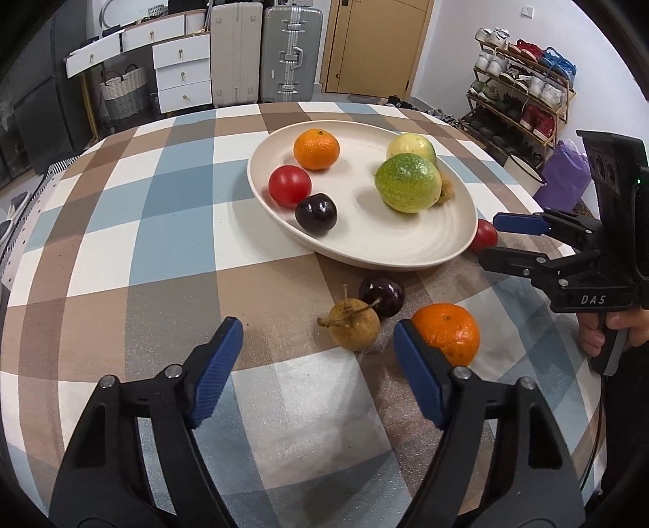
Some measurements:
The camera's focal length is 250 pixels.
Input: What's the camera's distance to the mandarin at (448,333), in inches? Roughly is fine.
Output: 5 inches.
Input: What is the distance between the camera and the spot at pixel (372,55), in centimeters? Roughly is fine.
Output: 175 centimeters.
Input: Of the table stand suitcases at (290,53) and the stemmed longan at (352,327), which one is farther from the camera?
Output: The table stand suitcases.
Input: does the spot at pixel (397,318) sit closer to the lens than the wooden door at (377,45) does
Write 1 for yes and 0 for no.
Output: 1
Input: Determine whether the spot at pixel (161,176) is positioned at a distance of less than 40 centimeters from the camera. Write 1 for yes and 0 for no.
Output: 1
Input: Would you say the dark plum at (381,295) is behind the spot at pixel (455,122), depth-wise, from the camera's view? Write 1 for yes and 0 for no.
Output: 0
